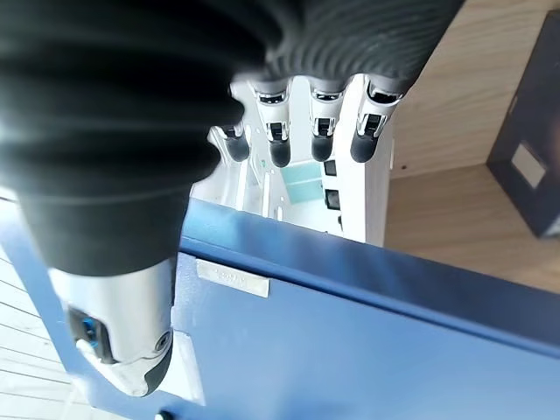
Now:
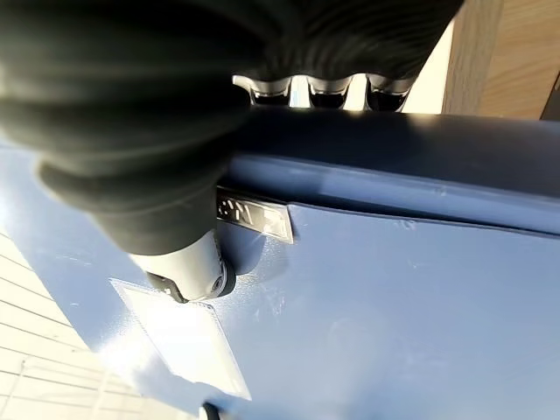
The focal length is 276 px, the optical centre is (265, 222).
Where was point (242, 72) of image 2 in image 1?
on the gripper
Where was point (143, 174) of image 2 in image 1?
on the gripper
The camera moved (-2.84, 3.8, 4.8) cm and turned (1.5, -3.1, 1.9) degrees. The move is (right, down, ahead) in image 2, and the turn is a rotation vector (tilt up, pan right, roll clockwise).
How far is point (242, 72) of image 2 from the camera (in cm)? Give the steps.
Match in image 1: it moves with the camera, so can't triangulate
Depth ≈ 6.7 cm
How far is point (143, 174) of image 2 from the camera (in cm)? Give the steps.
Match in image 1: it moves with the camera, so can't triangulate
Depth ≈ 6.1 cm
